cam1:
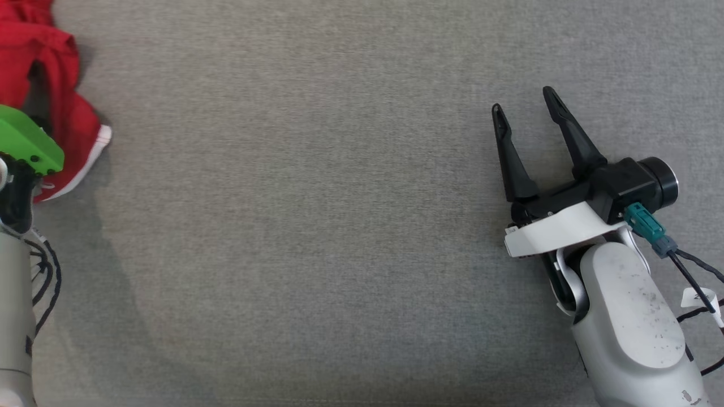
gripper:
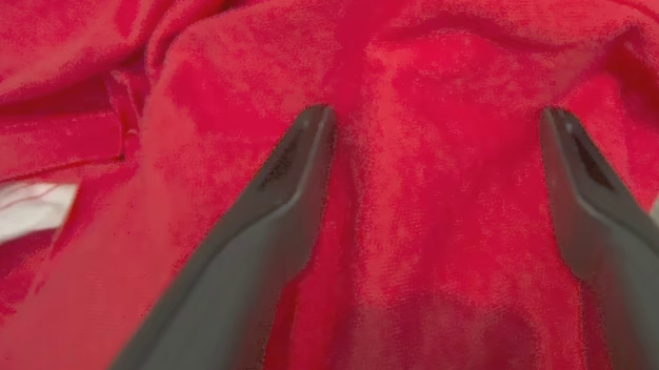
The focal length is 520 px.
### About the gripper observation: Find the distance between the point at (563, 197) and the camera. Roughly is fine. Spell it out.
eight centimetres

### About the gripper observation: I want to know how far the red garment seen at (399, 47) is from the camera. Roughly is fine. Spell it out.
ten centimetres

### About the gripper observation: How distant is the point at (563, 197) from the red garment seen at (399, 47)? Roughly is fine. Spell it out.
four centimetres

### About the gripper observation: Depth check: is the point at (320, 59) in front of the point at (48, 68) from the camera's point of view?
yes

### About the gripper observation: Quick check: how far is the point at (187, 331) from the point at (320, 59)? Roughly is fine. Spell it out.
six centimetres

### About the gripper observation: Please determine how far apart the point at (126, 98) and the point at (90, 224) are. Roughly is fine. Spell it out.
three centimetres

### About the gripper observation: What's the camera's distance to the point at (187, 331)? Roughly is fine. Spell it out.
seven centimetres

